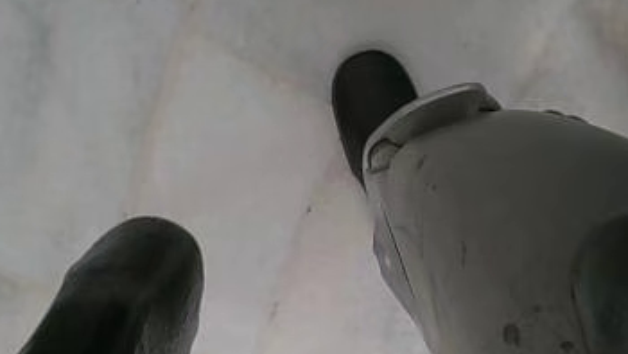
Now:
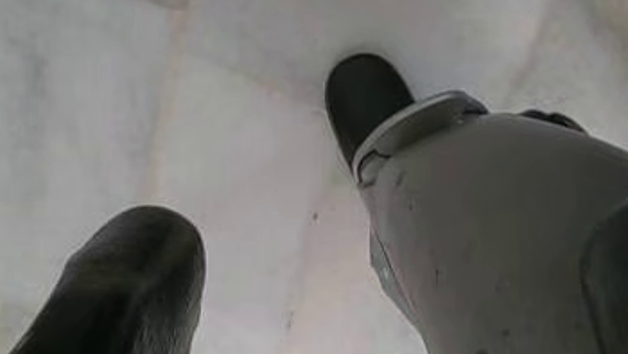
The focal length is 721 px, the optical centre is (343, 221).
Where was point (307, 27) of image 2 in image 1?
[317, 20]
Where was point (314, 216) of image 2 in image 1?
[308, 209]
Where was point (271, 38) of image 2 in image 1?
[281, 28]
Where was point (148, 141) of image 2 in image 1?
[147, 119]
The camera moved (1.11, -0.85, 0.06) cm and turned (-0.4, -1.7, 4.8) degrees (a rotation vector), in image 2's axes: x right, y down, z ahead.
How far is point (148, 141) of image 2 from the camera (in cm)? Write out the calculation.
Same point in image 1: (147, 119)
Lens distortion: small
With the camera's turn undone = (147, 119) rotated by (0.4, 1.7, -4.8) degrees = (162, 130)
Parallax in x = 162 - 148 = 14 px
Pixels from centre = 162 - 343 = -181 px
Depth = (focal length * move right - pixels from centre * move ahead) / parallax = (721 * 1.11 - (-181) * 0.06) / 14 = (800.31 - (-10.86)) / 14 = 811.17 / 14 = 57.9 cm
